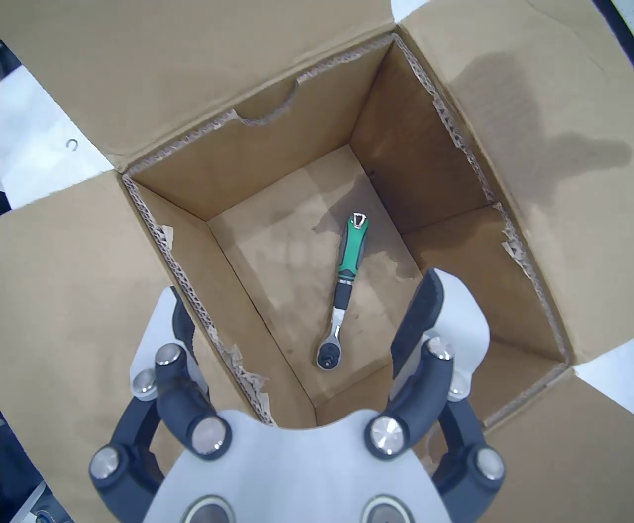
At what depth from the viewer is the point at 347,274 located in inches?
11.74

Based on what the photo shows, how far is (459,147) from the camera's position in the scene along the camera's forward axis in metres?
0.175

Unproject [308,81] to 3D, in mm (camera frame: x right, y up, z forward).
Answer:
(-3, 134, 170)

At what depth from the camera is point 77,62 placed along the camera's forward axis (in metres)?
0.112

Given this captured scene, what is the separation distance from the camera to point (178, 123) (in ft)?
0.501

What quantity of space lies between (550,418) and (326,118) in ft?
1.030

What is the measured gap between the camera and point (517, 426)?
171 mm

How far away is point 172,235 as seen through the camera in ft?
0.575

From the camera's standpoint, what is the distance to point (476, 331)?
0.077 meters

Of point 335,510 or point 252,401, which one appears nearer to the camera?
point 335,510

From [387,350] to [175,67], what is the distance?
351 mm

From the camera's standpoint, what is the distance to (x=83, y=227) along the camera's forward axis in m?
0.142

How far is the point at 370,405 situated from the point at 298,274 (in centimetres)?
17.1

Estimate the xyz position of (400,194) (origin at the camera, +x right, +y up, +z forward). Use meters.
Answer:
(0.102, 0.079, 0.276)

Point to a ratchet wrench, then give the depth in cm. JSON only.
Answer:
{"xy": [344, 283], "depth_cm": 30.0}

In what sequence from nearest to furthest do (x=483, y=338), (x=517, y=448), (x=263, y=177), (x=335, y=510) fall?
(x=335, y=510) < (x=483, y=338) < (x=517, y=448) < (x=263, y=177)

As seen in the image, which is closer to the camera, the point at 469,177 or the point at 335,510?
the point at 335,510

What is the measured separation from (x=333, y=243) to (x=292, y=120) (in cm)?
15.8
